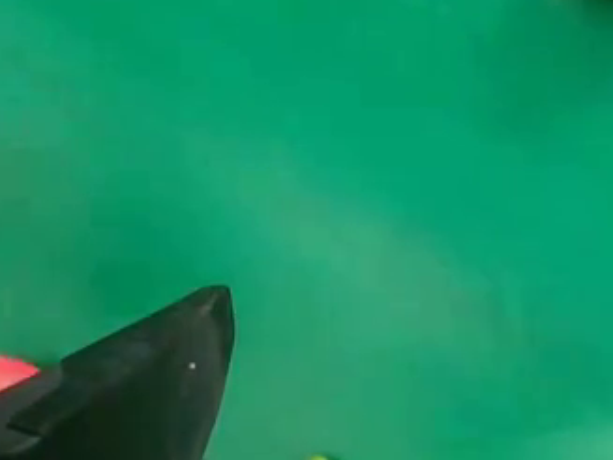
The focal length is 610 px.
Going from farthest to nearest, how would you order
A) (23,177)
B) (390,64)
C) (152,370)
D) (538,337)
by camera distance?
1. (23,177)
2. (390,64)
3. (538,337)
4. (152,370)

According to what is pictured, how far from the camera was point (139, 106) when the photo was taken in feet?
1.401

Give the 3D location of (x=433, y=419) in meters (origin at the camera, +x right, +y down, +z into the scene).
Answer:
(0.068, 0.100, 0.320)

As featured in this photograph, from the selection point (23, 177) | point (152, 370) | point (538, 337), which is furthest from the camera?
point (23, 177)

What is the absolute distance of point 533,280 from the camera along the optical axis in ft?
1.039

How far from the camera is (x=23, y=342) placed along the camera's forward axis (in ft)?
1.367

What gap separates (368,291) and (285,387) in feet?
0.232

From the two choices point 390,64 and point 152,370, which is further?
point 390,64

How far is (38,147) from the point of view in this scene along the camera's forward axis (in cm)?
44.8

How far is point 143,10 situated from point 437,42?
0.702ft

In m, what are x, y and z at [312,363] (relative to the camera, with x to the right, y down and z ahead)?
(0.004, 0.075, 0.349)

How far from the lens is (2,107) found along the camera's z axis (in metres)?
0.467

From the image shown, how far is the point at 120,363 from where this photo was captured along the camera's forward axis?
79 mm

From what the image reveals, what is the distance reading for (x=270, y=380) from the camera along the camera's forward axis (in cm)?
35.5

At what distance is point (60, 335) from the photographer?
409mm

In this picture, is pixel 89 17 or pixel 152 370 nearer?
pixel 152 370

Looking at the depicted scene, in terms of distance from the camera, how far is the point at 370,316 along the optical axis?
34.3 cm

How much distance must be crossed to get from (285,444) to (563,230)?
192 millimetres

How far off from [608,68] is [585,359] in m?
0.164

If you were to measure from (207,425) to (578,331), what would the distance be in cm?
25.9

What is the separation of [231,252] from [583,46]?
243 mm

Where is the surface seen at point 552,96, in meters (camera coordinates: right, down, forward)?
(0.141, -0.077, 0.332)

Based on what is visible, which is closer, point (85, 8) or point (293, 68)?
point (293, 68)
